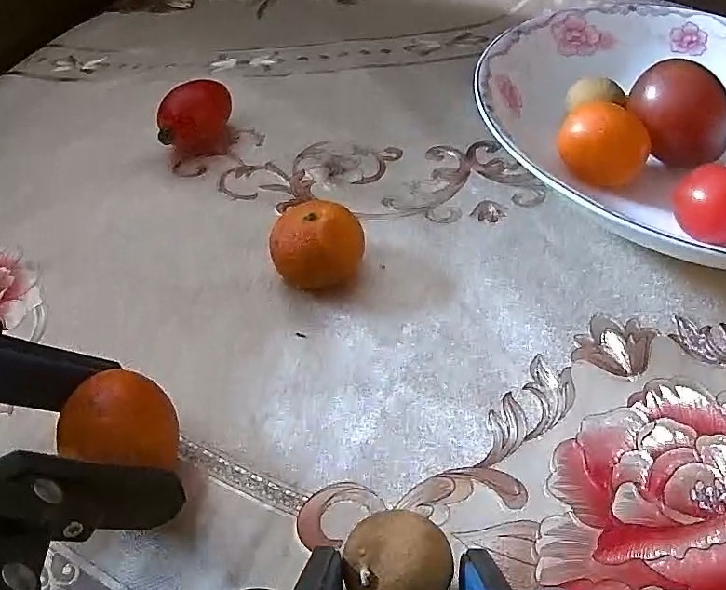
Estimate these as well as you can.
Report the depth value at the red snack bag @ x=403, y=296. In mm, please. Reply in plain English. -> I can't see the red snack bag here.
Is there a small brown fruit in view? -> yes
